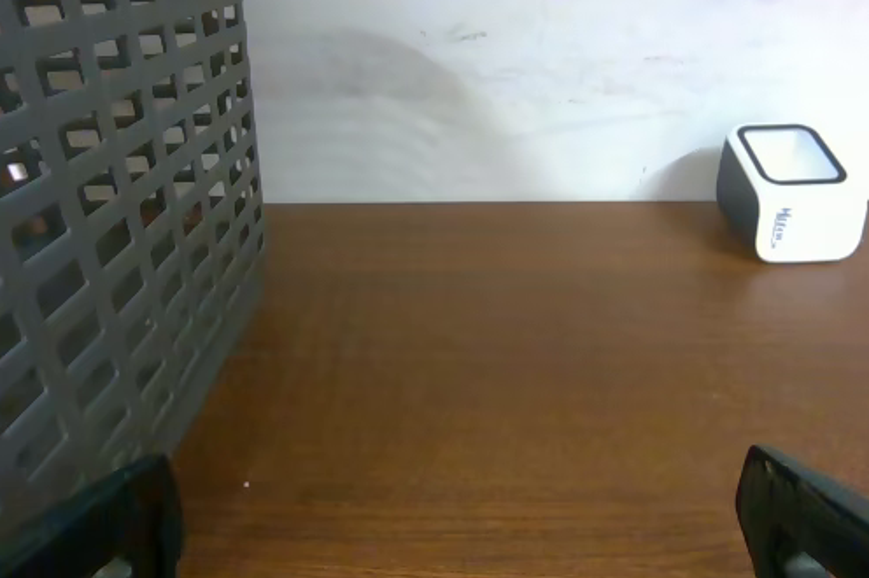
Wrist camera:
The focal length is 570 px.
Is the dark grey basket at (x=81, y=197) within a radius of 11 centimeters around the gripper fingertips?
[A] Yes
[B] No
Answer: B
